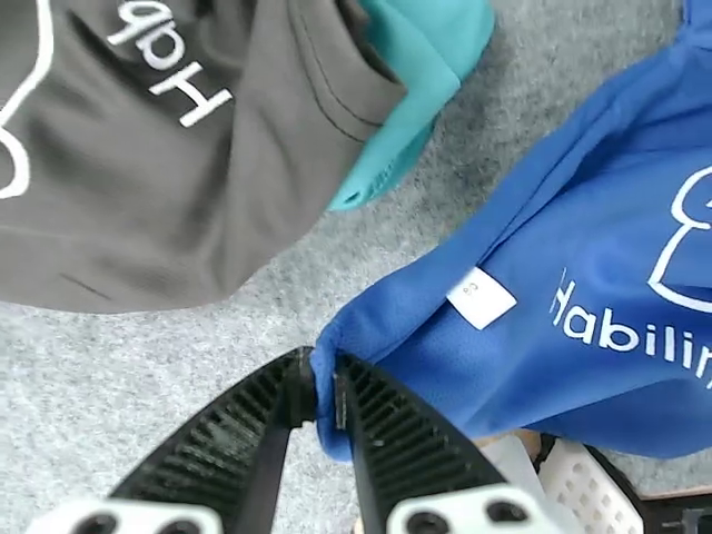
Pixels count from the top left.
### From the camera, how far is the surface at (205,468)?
8.4 cm

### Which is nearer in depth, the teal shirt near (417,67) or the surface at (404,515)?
the surface at (404,515)

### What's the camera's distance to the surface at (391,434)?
9.4 cm

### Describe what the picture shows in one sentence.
A black ribbed gripper pinches the edge of a blue garment with white lettering, while a dark grey garment and a teal one lie nearby on a speckled grey surface.

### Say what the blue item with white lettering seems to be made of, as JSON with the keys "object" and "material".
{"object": "blue item with white lettering", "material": "fabric"}

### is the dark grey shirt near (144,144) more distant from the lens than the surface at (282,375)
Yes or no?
yes

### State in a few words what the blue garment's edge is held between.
The black gripper fingers

